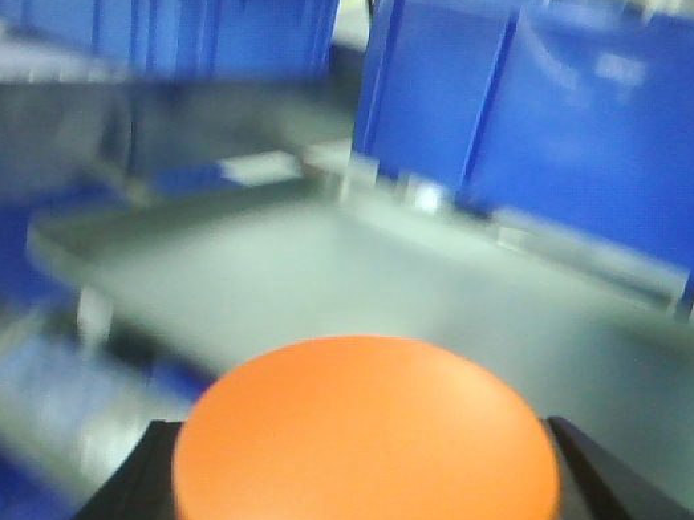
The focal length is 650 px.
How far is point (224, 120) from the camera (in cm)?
62.4
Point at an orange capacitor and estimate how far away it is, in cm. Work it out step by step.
Position in the image: (365, 484)
Opposite edges: (174, 483), (557, 483)
Span in the image = 557 - 174 = 383 px
Actual span ≈ 4.4 cm
Depth = focal length × actual span / span in the image = 650 × 4.4 / 383 = 7.5 cm
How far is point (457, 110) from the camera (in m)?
0.55
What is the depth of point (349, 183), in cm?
49.1
